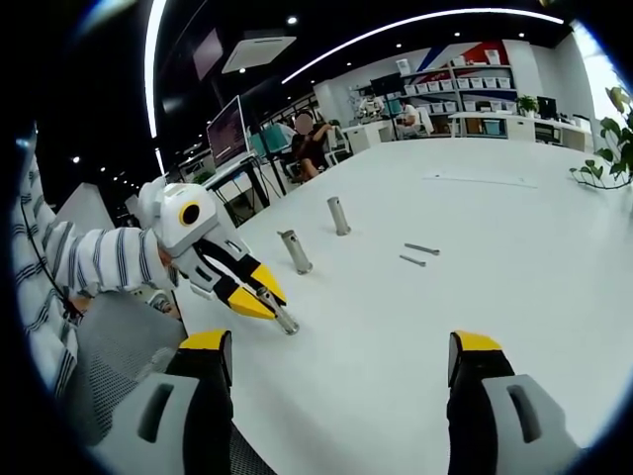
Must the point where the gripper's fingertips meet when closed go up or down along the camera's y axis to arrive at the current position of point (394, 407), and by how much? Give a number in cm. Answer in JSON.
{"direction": "down", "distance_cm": 6.6}

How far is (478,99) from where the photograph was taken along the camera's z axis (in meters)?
2.94

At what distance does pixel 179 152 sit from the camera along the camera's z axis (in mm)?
4007

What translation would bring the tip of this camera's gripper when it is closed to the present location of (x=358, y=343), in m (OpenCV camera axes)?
(0.023, 0.035, 0.057)

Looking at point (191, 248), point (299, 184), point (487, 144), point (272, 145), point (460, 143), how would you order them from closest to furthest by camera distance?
point (191, 248) < point (487, 144) < point (460, 143) < point (272, 145) < point (299, 184)

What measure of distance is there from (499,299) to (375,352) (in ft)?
0.46

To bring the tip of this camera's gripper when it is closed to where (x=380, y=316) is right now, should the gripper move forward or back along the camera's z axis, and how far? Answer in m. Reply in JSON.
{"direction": "forward", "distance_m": 0.076}

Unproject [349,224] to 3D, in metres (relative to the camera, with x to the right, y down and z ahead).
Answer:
(0.037, -0.034, 0.388)

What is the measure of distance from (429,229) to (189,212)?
12.44 inches

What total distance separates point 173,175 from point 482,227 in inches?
223.68

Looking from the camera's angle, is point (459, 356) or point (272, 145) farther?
point (272, 145)

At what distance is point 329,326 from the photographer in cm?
21.2

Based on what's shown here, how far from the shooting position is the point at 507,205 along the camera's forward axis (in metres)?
0.27

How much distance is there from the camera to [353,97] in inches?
193.33

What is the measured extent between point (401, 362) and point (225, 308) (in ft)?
0.88

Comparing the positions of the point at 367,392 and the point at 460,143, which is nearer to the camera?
the point at 367,392

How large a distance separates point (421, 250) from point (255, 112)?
203.5cm

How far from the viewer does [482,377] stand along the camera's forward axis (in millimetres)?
69

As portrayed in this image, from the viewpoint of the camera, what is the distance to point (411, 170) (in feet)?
1.77

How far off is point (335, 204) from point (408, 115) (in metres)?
4.25

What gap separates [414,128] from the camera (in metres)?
3.54

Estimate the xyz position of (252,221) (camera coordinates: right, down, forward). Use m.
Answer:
(-0.234, -0.064, 0.603)

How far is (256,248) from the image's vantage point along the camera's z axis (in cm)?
43.3

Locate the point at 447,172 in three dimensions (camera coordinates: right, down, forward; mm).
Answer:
(300, -177, 454)

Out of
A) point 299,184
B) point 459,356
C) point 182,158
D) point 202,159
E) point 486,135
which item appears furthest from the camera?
point 202,159

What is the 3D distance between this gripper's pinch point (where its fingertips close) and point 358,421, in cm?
8.0

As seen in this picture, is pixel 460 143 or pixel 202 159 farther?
pixel 202 159
